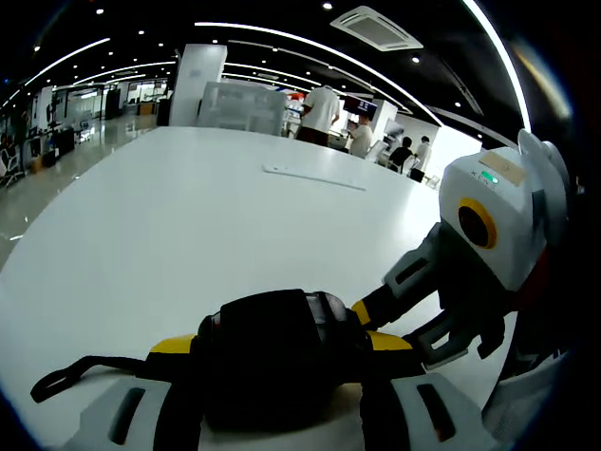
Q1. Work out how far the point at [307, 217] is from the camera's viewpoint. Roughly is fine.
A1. 0.3 m

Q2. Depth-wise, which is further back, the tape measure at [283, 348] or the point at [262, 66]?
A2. The point at [262, 66]

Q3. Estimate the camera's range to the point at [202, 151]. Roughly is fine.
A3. 0.5 m

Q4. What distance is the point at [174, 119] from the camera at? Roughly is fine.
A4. 3.5 m

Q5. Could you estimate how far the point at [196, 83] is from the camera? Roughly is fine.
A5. 3.3 m

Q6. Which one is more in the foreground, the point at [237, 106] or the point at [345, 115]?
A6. The point at [237, 106]

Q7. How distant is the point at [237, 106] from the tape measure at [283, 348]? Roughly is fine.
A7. 1.1 m

